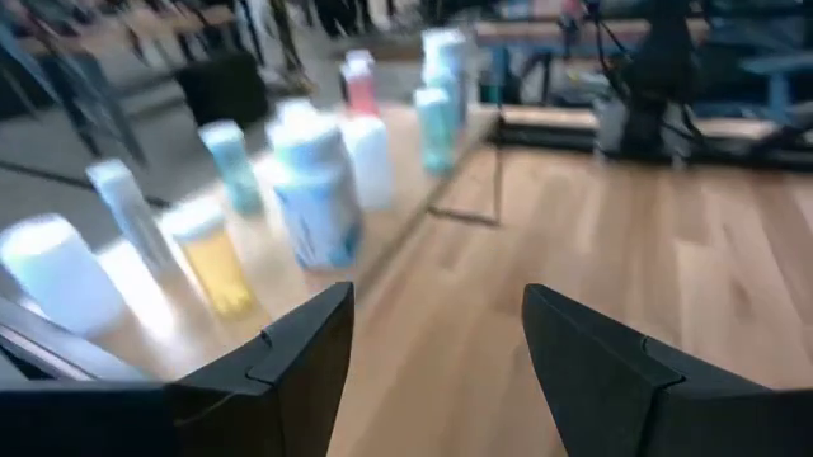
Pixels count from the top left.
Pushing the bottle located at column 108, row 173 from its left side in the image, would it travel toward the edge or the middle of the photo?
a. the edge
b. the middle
b
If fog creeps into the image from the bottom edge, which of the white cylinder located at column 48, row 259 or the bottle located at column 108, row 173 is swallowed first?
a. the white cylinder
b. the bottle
a
